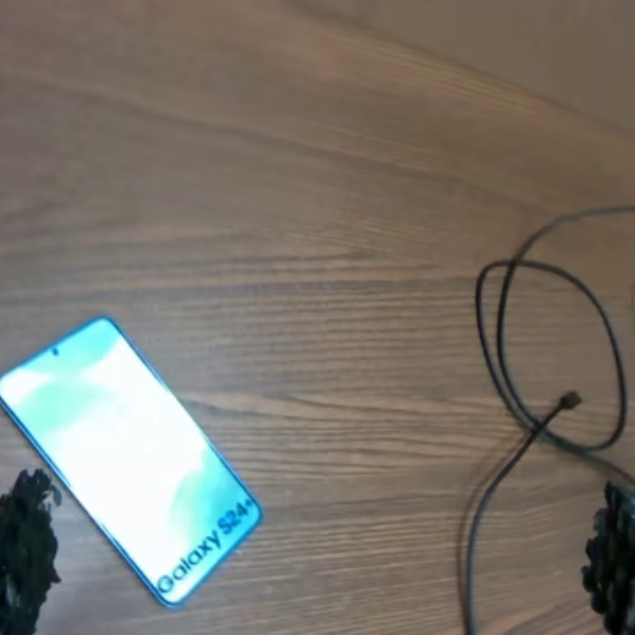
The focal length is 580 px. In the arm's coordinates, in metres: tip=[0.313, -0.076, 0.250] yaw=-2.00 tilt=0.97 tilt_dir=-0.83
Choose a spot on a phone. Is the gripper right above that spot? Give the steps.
Phone: at (94, 408)
Spot straight below the gripper: (83, 545)
Gap right in the picture ≈ -0.007 m
Gap up in the picture ≈ 0.073 m
Picture right, in the arm's axes = (cos(yaw), sin(yaw)) = (cos(-2.00), sin(-2.00)) = (-0.416, -0.909)
Picture up, in the arm's axes = (-sin(yaw), cos(yaw)) = (0.909, -0.416)
Move = gap right × picture right + gap up × picture up = -0.007 × (-0.416, -0.909) + 0.073 × (0.909, -0.416) = (0.069, -0.024) m
Goal = tip + move = (0.313, -0.076) + (0.069, -0.024) = (0.382, -0.100) m
Length of the move = √(0.069² + (-0.024)²) = 0.073 m
Lined up (within 0.02 m)? 0.073 ≥ 0.02, so no
